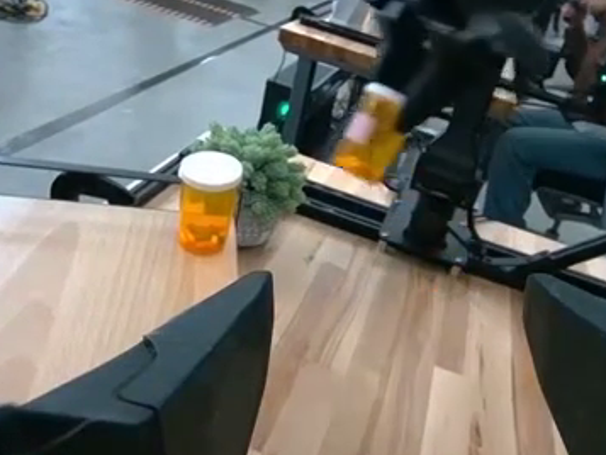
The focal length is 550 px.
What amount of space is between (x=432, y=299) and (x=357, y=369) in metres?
0.170

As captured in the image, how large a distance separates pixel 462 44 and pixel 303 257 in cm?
40.7

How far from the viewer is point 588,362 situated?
79mm

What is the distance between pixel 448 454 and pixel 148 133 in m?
2.515

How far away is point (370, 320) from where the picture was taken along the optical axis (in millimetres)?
638

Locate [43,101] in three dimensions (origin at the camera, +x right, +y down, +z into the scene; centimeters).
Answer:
(-128.8, -63.5, 285.7)

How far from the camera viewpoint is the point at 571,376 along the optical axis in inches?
3.31

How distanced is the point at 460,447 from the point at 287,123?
5.399ft

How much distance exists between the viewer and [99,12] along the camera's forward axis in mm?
4139

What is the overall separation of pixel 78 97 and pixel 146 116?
0.366 m

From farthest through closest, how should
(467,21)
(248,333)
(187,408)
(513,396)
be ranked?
(513,396), (467,21), (248,333), (187,408)

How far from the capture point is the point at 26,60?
10.588 feet

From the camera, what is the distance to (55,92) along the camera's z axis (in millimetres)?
2955

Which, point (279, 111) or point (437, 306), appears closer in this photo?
point (437, 306)

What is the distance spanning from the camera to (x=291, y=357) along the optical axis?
57.1 centimetres

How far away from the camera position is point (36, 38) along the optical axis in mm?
3512

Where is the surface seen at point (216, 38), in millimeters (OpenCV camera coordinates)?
(-649, -1446, 4221)

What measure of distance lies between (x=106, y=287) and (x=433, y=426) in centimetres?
33.2

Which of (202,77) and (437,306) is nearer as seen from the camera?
(437,306)

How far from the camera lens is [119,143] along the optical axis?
8.632 ft

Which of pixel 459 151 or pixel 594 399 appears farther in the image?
pixel 459 151

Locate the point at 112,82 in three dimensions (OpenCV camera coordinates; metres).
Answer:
(-1.067, -0.826, 3.202)

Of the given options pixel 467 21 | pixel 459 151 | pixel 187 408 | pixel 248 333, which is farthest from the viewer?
pixel 459 151
